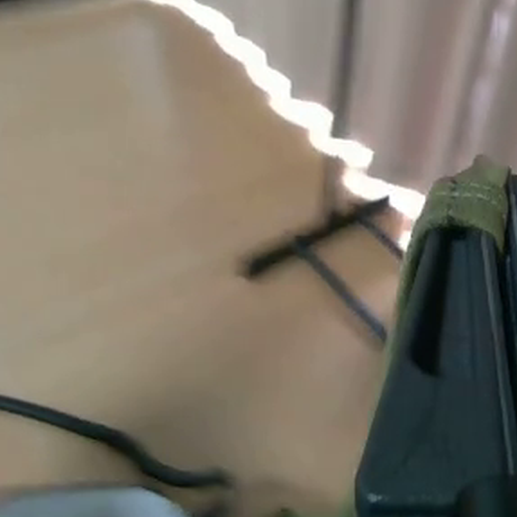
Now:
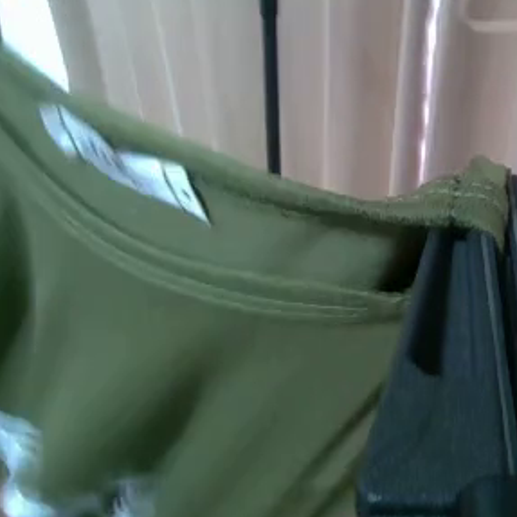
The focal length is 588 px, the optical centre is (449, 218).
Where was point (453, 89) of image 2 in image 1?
out of view
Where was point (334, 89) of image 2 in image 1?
out of view
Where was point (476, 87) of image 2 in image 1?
out of view
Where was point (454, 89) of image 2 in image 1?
out of view
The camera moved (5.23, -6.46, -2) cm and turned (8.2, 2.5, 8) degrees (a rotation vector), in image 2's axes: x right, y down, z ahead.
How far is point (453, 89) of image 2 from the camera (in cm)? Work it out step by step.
Match in image 1: out of view, so can't triangulate
Depth by eye ≈ 83.1 cm
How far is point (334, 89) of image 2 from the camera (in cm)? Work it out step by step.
Match in image 1: out of view, so can't triangulate
Depth by eye ≈ 94.3 cm
